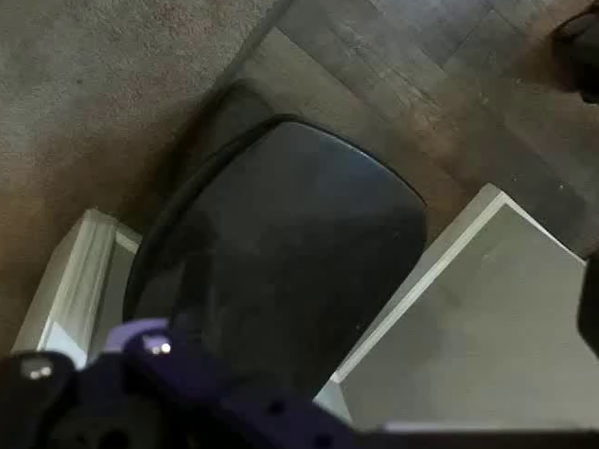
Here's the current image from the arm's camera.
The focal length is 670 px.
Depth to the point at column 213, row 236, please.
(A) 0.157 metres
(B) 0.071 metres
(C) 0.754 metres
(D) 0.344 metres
C
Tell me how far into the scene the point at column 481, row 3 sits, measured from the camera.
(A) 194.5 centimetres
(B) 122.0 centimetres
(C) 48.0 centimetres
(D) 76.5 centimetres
B
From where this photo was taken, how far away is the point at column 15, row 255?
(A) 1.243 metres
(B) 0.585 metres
A
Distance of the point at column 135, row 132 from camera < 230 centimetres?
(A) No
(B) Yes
B
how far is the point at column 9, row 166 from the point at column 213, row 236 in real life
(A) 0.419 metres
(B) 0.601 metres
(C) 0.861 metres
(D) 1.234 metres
B
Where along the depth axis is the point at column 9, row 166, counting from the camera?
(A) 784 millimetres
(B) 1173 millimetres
B
